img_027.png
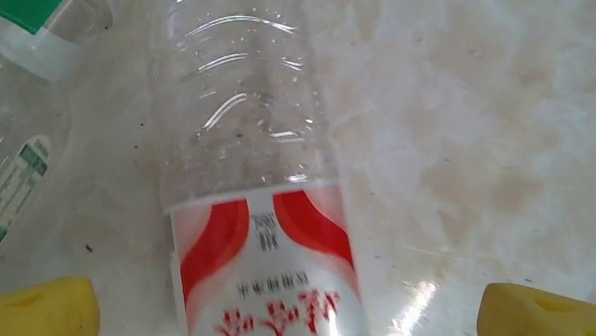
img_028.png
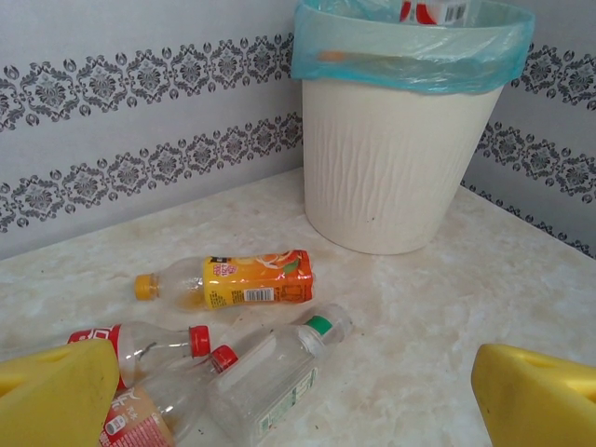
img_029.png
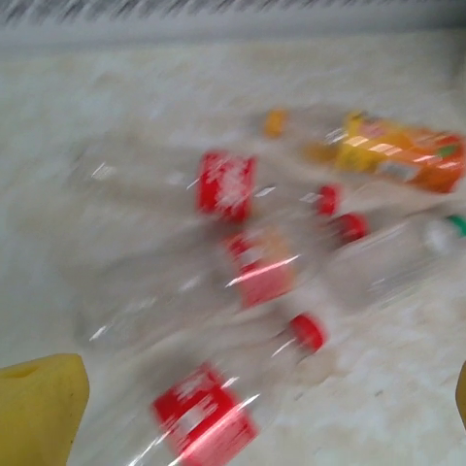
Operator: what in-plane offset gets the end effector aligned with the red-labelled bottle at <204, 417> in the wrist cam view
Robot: left: 42 millimeters, then down: 132 millimeters
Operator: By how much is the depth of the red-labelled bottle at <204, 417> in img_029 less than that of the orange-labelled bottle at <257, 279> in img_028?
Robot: 179 millimeters
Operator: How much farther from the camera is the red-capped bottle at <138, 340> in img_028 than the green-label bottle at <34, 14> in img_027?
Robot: 207 millimeters
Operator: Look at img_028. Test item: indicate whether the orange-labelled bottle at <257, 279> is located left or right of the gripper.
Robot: left
